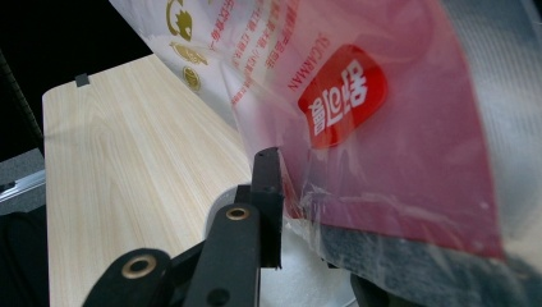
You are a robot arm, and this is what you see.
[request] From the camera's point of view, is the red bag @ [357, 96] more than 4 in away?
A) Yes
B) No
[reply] B) No
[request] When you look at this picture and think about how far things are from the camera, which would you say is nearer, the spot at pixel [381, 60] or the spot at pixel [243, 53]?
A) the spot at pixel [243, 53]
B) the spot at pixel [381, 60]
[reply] B) the spot at pixel [381, 60]
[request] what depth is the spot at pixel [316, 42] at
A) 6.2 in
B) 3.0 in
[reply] B) 3.0 in
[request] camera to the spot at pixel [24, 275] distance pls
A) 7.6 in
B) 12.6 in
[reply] B) 12.6 in
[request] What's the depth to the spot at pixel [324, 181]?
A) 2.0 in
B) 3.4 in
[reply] B) 3.4 in
